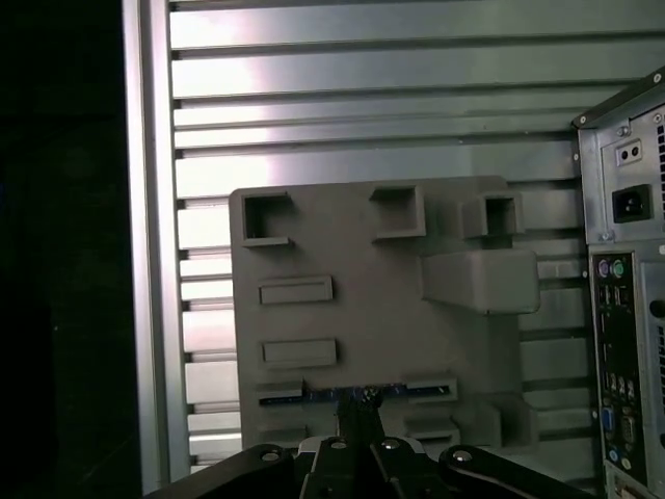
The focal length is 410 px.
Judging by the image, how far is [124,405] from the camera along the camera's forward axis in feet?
3.70

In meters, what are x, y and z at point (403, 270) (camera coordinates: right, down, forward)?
(0.054, 0.013, 0.315)

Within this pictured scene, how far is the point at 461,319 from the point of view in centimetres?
31.4

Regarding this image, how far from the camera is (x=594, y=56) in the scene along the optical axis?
0.33 m

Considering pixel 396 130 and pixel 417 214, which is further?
pixel 396 130

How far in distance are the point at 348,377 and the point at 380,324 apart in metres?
0.05

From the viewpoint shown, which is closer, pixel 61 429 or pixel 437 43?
pixel 437 43

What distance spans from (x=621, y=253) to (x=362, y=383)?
0.671 ft

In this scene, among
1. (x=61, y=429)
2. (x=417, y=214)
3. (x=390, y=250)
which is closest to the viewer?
(x=417, y=214)

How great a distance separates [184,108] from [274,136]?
0.08 m

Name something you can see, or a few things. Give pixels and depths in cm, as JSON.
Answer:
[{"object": "grey holder", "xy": [343, 251], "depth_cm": 31.4}]

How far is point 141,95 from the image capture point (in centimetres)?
32.1

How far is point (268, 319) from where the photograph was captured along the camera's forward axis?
1.021 ft

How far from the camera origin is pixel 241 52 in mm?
328

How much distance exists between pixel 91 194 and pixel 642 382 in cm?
126.9

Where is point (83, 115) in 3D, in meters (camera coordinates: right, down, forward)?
(-0.672, -0.372, 1.097)

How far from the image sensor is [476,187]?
31.8 centimetres

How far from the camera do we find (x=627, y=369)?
27.9 cm
